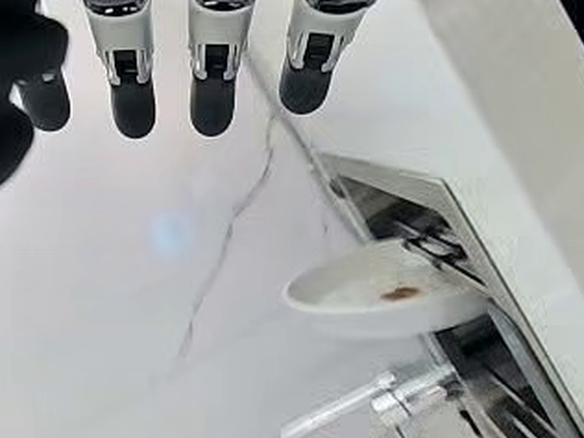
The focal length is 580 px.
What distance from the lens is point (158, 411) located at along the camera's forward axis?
68.1 cm

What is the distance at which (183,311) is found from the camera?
694mm

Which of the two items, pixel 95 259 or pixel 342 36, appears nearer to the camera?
pixel 342 36

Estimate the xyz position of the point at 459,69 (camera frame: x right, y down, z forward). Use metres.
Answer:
(0.059, -0.055, 0.229)

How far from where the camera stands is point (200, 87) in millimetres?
186

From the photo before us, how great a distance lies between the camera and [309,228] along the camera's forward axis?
29.10 inches

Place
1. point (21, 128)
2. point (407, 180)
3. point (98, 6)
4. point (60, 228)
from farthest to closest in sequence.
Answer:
1. point (60, 228)
2. point (407, 180)
3. point (98, 6)
4. point (21, 128)

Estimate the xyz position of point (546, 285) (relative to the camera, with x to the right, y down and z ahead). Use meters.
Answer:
(0.100, 0.027, 0.267)

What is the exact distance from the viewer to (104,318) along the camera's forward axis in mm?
667

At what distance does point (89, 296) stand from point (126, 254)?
67 mm

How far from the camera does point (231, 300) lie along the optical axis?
710 mm

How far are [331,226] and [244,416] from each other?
0.253 meters

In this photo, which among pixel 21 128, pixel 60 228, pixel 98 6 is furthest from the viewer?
pixel 60 228

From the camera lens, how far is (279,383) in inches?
28.26

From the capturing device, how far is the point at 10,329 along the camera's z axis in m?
0.637

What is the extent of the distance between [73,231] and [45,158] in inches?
3.71

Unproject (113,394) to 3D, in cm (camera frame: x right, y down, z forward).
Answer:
(-21.0, 21.0, 66.8)

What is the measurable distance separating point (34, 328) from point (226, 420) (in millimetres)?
255

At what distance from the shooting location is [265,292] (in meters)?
0.720

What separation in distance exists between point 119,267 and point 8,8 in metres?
0.647

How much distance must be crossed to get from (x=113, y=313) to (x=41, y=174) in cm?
18.7

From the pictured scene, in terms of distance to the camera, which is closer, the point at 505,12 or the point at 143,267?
the point at 505,12

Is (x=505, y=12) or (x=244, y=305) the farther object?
(x=244, y=305)
